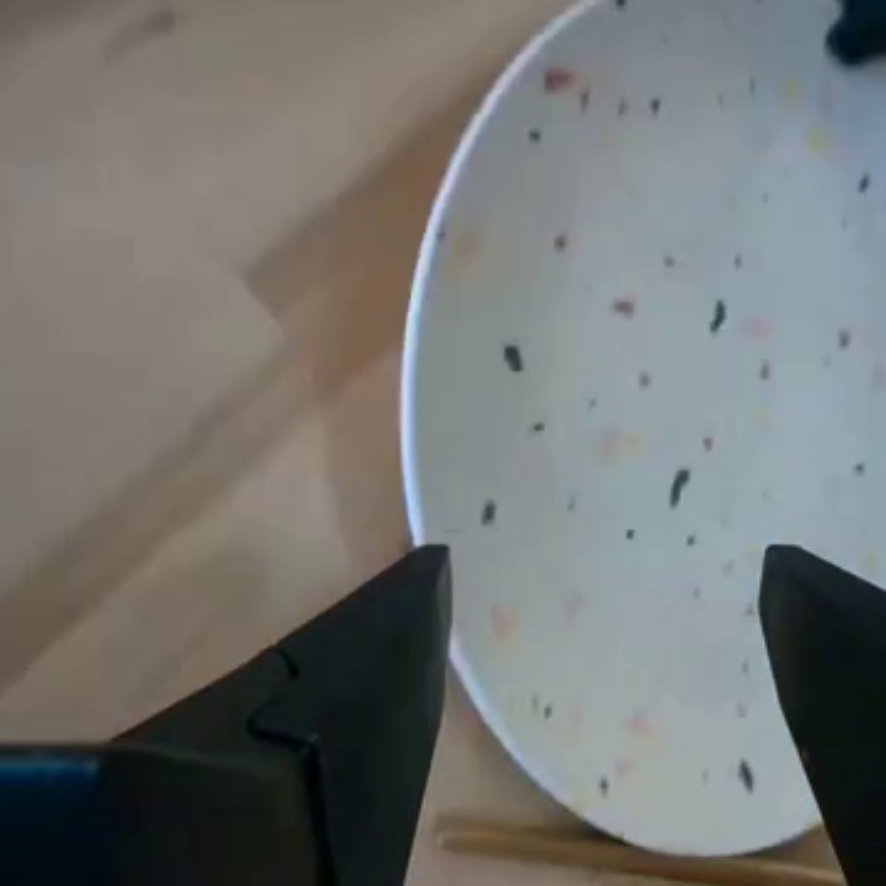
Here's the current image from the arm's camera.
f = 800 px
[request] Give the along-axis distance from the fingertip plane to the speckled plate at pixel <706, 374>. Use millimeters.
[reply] approx. 97 mm
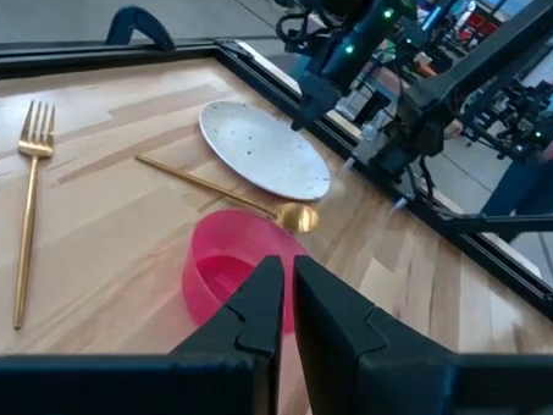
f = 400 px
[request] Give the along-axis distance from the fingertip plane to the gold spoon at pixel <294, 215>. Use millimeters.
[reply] approx. 335 mm
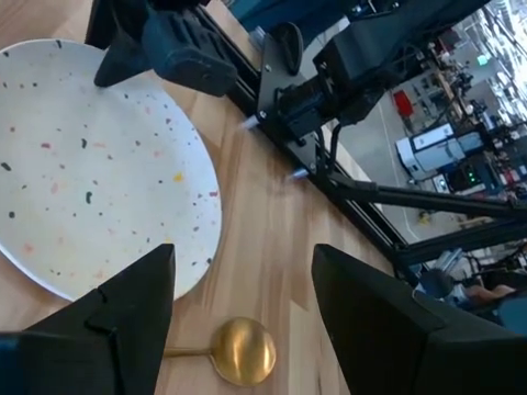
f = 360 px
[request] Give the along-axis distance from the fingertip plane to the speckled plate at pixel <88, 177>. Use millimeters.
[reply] approx. 144 mm
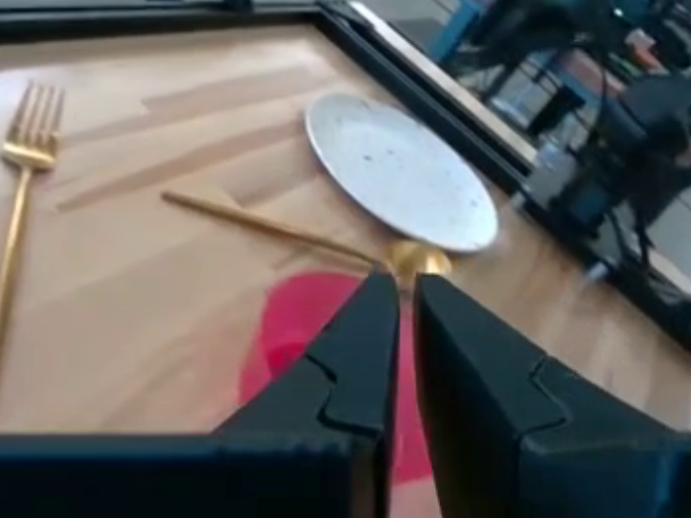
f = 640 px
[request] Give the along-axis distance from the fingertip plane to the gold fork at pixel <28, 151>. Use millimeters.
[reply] approx. 253 mm
